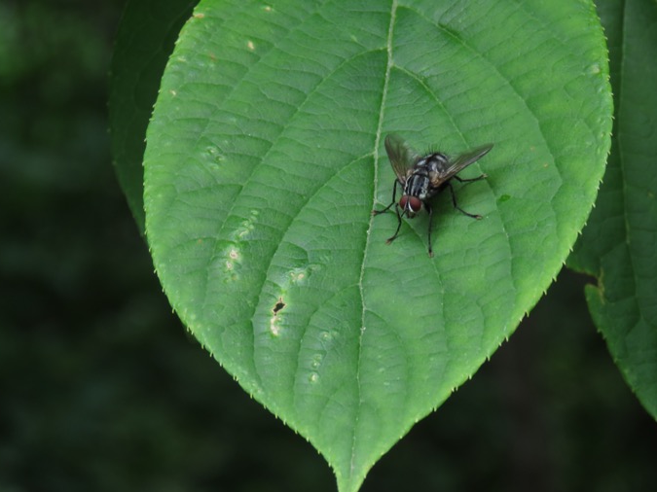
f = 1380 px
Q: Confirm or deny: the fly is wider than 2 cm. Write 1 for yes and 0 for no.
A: 0
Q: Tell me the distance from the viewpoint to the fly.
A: I'd say 12.0 cm.
